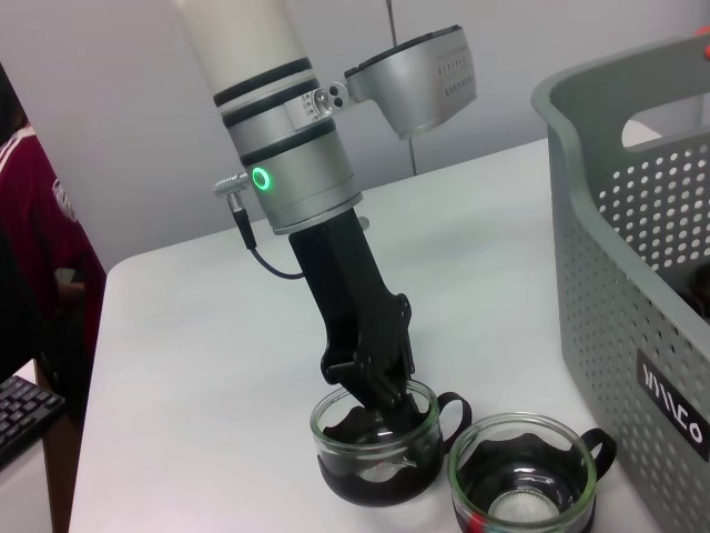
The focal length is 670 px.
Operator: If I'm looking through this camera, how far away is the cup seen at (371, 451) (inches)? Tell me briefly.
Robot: It's 14.5 in away.
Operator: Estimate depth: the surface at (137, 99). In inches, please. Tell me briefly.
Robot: Looks like 27.3 in.
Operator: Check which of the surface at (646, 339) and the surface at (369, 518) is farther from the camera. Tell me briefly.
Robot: the surface at (369, 518)
